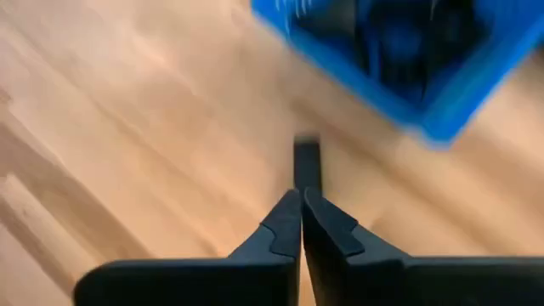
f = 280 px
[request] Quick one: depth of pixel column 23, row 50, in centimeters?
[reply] 28.0cm
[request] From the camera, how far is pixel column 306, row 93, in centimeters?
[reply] 22.9cm
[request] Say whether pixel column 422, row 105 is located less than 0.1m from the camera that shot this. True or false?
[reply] False
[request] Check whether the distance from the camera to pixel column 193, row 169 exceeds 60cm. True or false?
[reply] False
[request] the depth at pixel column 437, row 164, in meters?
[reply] 0.209m
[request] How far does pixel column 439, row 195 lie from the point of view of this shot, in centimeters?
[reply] 20.8cm
